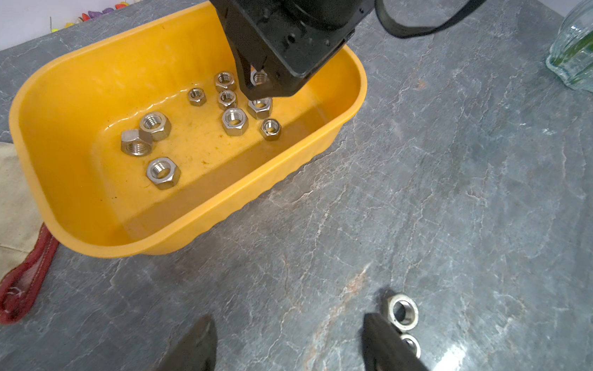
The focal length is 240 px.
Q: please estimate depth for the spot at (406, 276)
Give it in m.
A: About 0.207 m from the camera.
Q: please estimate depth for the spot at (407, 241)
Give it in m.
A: About 0.220 m from the camera.
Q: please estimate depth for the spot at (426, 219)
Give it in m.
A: About 0.231 m from the camera.
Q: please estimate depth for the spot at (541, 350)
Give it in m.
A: About 0.196 m from the camera.
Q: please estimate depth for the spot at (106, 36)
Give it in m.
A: About 0.279 m from the camera.
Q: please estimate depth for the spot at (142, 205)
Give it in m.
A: About 0.203 m from the camera.
